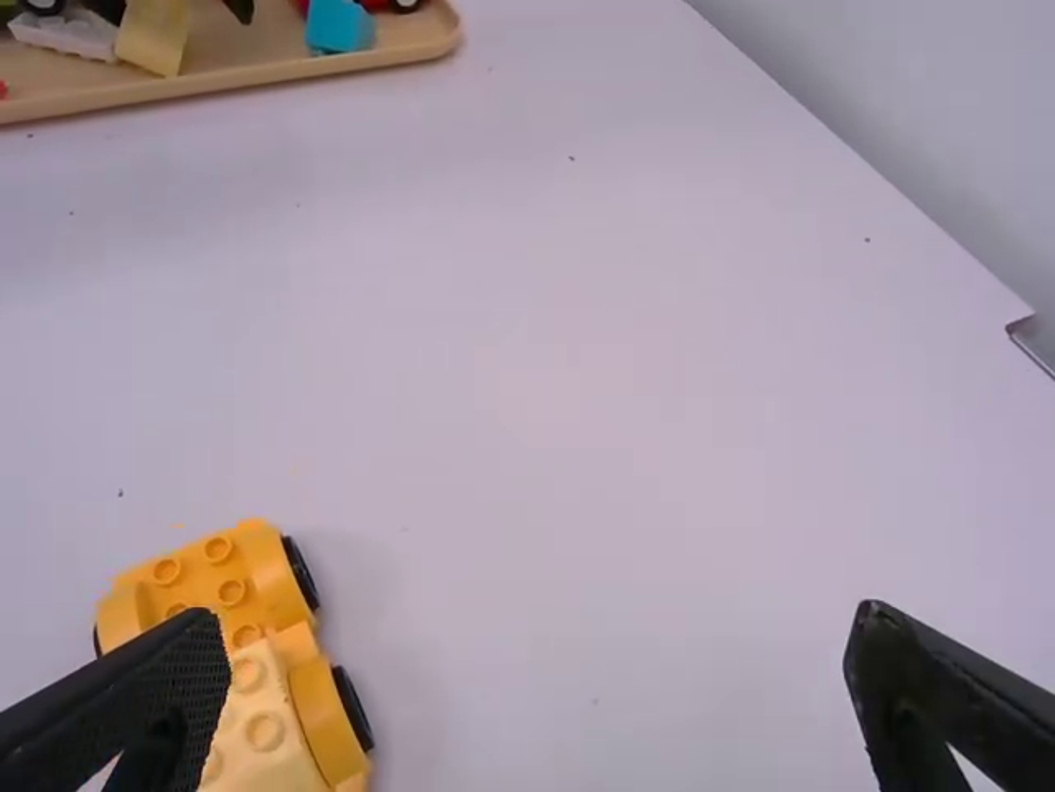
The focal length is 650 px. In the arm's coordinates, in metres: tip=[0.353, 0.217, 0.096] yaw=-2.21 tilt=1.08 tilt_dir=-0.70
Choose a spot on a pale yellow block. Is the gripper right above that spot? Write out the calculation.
Pale yellow block: at (155, 25)
Going straight down, the gripper lands at: (496, 762)
Gap right in the image ≈ -0.205 m
Gap up in the image ≈ 0.363 m
Image right, in the arm's axes = (cos(yaw), sin(yaw)) = (cos(-2.21), sin(-2.21)) = (-0.597, -0.803)
Image up, in the arm's axes = (-sin(yaw), cos(yaw)) = (0.803, -0.597)
Move = gap right · image right + gap up · image up = -0.205 · (-0.597, -0.803) + 0.363 · (0.803, -0.597) = (0.414, -0.052) m
New position = tip + move = (0.353, 0.217) + (0.414, -0.052) = (0.767, 0.165) m
Length of the move = √(0.414² + (-0.052)²) = 0.417 m
Lined up (within 0.02 m)? 0.417 ≥ 0.02, so no
